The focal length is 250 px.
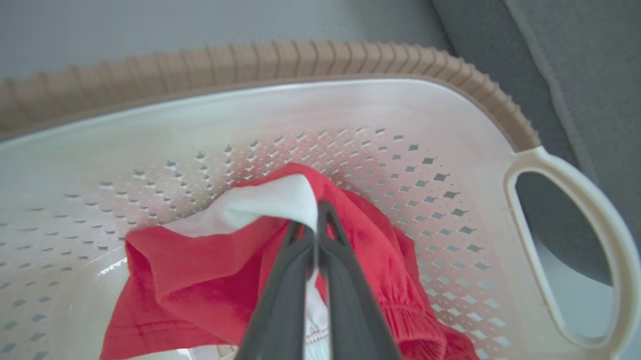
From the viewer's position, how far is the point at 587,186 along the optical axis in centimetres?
9.1

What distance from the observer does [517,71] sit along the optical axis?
0.225 meters

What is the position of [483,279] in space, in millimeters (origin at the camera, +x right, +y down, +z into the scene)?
(105, 57, 154)

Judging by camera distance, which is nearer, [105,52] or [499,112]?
[499,112]

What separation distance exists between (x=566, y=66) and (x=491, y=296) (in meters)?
0.204

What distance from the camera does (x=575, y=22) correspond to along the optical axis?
0.585ft

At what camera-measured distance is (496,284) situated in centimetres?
14.8

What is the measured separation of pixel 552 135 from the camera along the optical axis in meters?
0.219

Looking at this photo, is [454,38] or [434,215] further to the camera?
[454,38]

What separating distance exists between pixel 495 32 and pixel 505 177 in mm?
202

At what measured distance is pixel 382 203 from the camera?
199 millimetres

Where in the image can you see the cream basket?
(450, 115)

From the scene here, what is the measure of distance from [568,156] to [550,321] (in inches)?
6.83

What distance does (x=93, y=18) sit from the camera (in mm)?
232

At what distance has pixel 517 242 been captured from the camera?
127 mm

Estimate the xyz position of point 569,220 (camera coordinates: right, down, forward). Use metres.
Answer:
(0.246, 0.029, 0.231)

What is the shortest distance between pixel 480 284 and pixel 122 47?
383 mm

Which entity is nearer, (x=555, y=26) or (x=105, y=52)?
(x=555, y=26)
